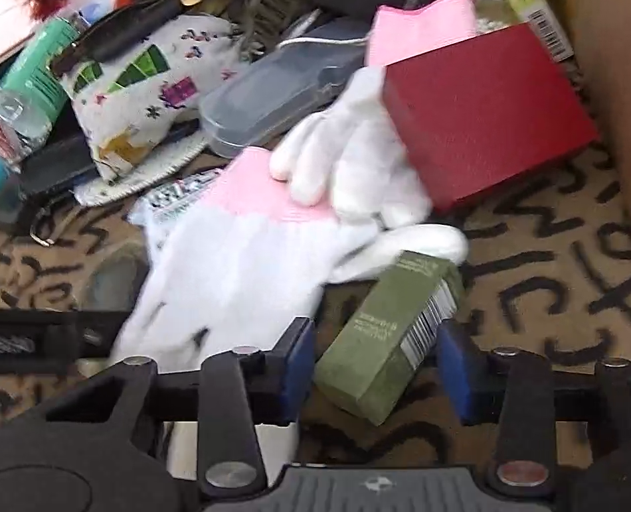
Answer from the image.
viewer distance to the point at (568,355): 15.8 cm.
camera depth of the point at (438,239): 19.1 cm.
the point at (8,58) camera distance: 34.3 cm.
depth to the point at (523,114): 20.0 cm.
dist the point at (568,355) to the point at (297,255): 11.3 cm.
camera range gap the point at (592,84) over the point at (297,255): 4.0 cm.
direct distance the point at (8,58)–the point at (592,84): 44.5 cm.
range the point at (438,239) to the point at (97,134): 22.9 cm.
